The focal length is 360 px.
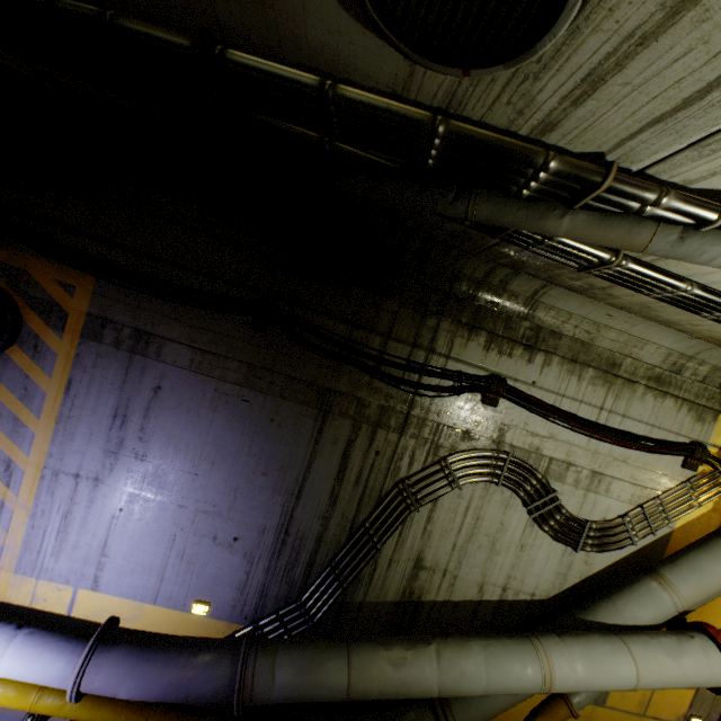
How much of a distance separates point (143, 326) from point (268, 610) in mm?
3843

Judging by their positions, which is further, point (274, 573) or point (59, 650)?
point (274, 573)

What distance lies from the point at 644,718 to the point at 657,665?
269cm

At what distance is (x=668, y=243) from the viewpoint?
6.56 ft

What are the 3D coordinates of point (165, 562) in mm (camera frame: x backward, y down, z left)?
(-4426, 2483, 2400)

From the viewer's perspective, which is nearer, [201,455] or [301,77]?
[301,77]

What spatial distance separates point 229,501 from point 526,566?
402 cm

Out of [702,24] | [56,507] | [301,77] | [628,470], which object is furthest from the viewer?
[628,470]

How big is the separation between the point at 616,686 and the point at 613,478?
7.37ft

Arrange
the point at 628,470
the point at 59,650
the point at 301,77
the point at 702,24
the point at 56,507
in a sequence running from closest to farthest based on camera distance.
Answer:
1. the point at 702,24
2. the point at 301,77
3. the point at 59,650
4. the point at 56,507
5. the point at 628,470

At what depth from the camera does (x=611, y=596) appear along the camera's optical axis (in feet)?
14.7

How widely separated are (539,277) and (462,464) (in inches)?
95.2

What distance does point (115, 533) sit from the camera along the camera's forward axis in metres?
4.34

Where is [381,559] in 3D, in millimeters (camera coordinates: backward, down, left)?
(-4672, 2577, -270)

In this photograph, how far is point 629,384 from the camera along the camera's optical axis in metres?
4.76

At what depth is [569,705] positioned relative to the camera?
168 inches

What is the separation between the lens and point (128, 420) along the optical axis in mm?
4238

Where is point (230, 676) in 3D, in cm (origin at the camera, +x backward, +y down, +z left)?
(-339, 297, 122)

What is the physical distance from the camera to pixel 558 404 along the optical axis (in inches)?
185

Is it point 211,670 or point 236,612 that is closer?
point 211,670

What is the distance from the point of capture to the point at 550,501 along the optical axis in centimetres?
474

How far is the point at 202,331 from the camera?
4.22 meters

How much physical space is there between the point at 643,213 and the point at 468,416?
3048 mm
